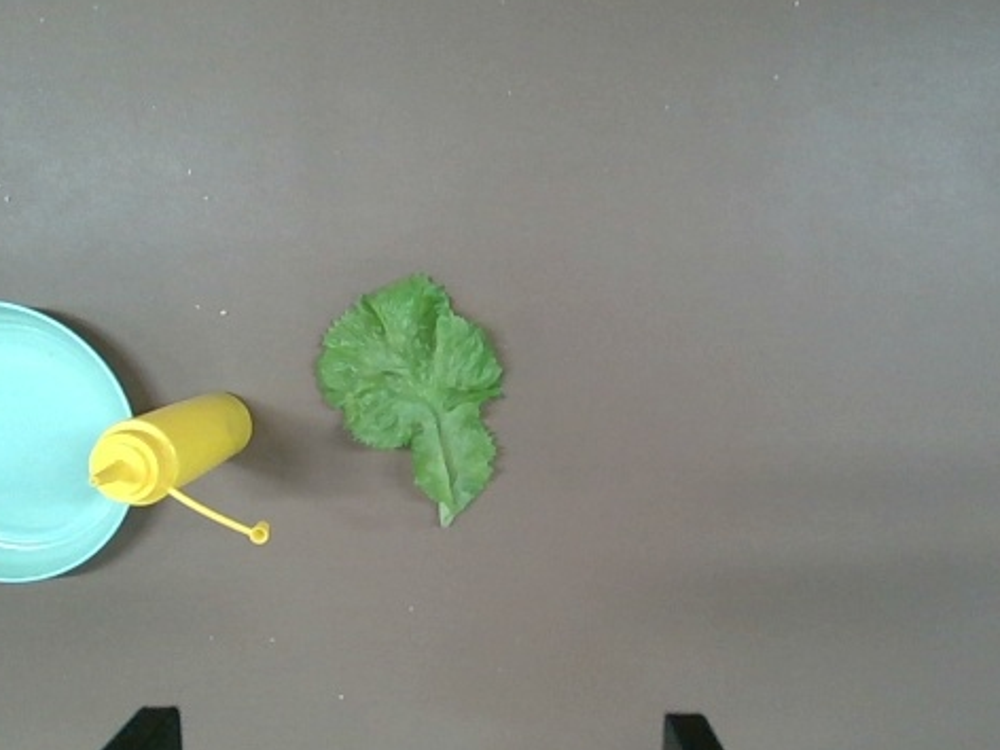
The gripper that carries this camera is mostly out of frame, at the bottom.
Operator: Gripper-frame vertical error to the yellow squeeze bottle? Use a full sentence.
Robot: Looking through the wrist camera, the vertical separation between the gripper's forward line and the yellow squeeze bottle is 1.6 centimeters up.
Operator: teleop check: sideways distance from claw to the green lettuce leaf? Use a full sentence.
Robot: The left/right gap between the gripper fingers and the green lettuce leaf measures 3.5 centimeters to the left.
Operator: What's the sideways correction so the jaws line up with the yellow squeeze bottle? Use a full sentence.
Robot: To be in line with the yellow squeeze bottle, the fingertips should slide 16.3 centimeters to the left.
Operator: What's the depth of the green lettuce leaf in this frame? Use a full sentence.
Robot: Along the camera's viewing axis, the green lettuce leaf is 55.8 centimeters out.
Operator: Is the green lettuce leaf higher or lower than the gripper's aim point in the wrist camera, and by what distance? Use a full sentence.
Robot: In the end effector frame, the vertical misalignment between the approach axis and the green lettuce leaf is 5.5 centimeters up.
